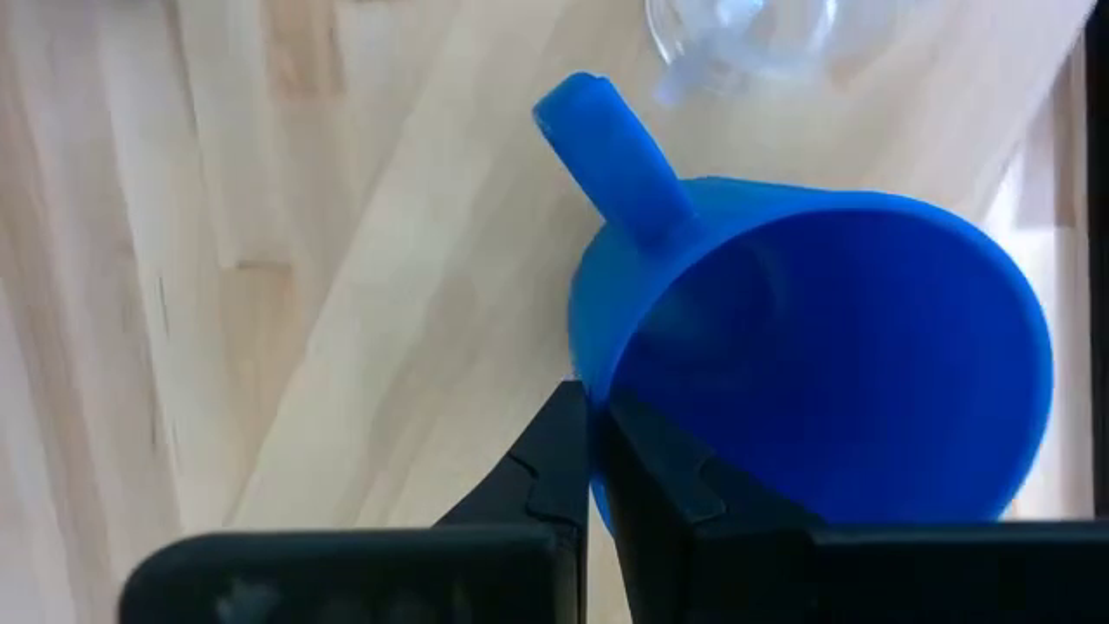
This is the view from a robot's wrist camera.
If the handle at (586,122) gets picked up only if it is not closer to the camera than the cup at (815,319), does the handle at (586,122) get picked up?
No.
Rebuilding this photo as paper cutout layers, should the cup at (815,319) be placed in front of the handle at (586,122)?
No.
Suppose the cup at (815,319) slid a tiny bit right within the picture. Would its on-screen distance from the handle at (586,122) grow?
Yes.
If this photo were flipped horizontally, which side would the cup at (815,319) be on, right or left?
Left.
